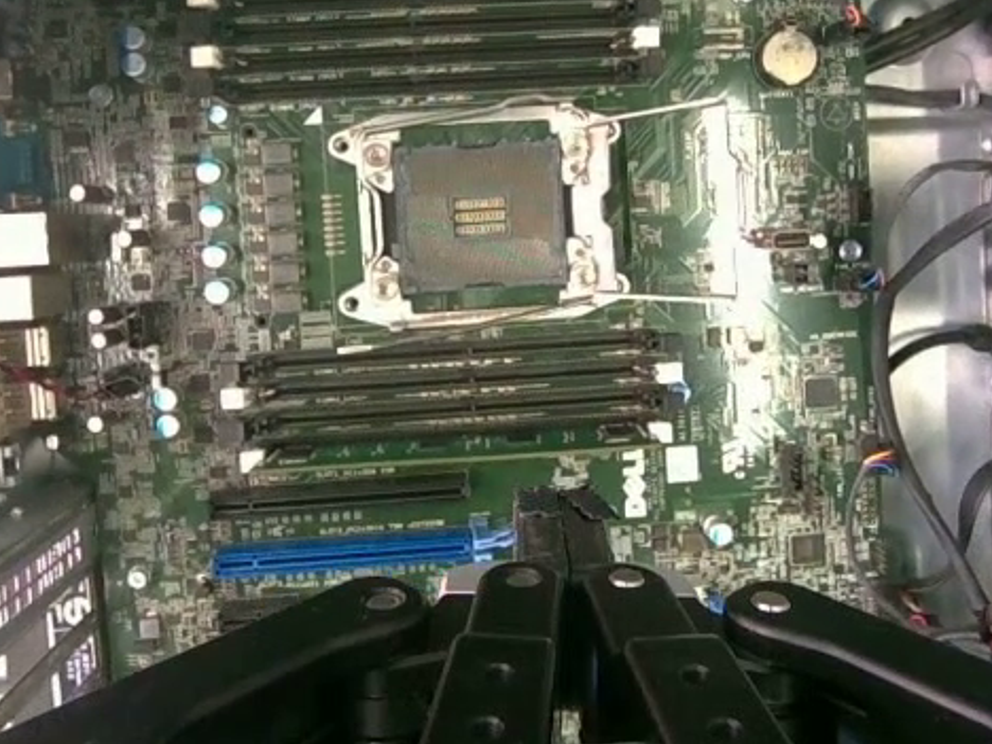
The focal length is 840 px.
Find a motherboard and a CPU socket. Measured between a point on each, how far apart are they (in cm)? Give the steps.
Motherboard: pixel (380, 249), depth: about 29.1 cm
CPU socket: pixel (484, 225), depth: about 29.5 cm
Offset across the image: about 3.7 cm
Depth offset = 29.5 - 29.1 = 0.4 cm
Distance = sqrt(offset across the image^2 + depth offset^2) = sqrt(3.7^2 + 0.4^2) = 3.7 cm
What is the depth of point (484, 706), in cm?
7.6
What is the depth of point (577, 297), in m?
0.297
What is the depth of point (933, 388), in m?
0.326
